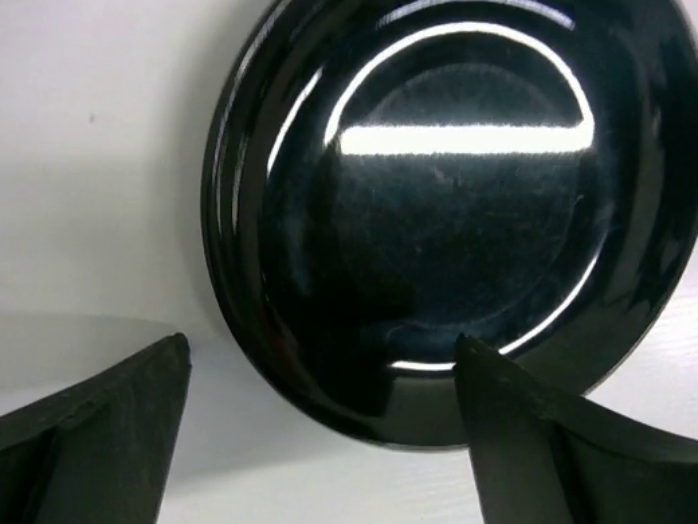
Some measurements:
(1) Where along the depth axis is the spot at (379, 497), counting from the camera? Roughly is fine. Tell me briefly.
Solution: The spot at (379, 497) is at a depth of 18 centimeters.
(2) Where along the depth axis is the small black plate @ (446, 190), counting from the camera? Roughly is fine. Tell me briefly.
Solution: The small black plate @ (446, 190) is at a depth of 15 centimeters.
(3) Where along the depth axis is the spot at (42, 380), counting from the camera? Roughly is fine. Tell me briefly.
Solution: The spot at (42, 380) is at a depth of 14 centimeters.
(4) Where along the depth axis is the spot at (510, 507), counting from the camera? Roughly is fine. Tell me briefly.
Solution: The spot at (510, 507) is at a depth of 10 centimeters.
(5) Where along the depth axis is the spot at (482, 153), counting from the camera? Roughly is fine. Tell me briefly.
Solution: The spot at (482, 153) is at a depth of 15 centimeters.
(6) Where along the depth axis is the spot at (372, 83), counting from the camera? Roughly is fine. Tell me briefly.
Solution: The spot at (372, 83) is at a depth of 14 centimeters.
